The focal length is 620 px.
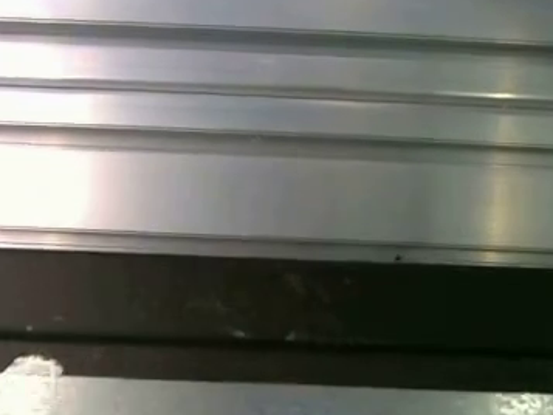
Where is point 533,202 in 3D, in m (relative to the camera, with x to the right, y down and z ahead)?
(0.101, -0.002, 0.242)

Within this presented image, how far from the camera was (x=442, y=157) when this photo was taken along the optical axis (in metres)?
0.244

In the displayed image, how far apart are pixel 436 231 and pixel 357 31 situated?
0.082 metres

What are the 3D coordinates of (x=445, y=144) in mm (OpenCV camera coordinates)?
(66, -24, 245)

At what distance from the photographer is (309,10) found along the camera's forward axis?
24.1cm

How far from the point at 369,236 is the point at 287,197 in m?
0.035

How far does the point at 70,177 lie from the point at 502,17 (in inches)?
6.85

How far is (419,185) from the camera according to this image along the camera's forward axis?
24.3 cm

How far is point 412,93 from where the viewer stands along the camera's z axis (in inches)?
9.56

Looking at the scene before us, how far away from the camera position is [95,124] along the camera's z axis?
0.232 meters

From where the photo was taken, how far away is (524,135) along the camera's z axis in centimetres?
24.3

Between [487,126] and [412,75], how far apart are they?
3.5 centimetres

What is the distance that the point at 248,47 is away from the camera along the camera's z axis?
0.239 meters

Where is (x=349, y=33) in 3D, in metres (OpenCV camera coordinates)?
(0.027, -0.065, 0.239)

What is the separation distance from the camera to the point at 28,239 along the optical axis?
23.1 cm

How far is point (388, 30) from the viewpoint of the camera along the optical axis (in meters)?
0.242

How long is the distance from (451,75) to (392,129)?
0.030m

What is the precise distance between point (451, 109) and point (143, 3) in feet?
0.404
